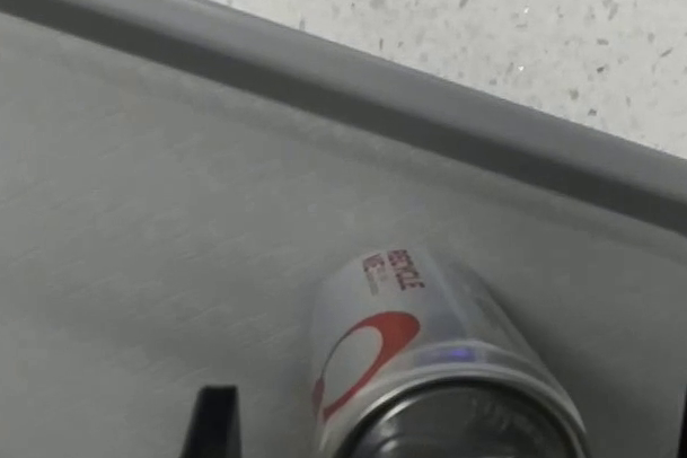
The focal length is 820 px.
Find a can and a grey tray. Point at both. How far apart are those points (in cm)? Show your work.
Can: pixel (451, 428), depth ≈ 15.8 cm
Grey tray: pixel (45, 170), depth ≈ 24.3 cm
Offset across the image ≈ 12.4 cm
Depth offset = 24.3 - 15.8 = 8.5 cm
Distance = √(offset across the image² + depth offset²) = √(12.4² + 8.5²) = 15.0 cm
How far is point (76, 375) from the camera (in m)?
0.264
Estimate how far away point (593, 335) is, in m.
0.264
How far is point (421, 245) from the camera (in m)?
0.253
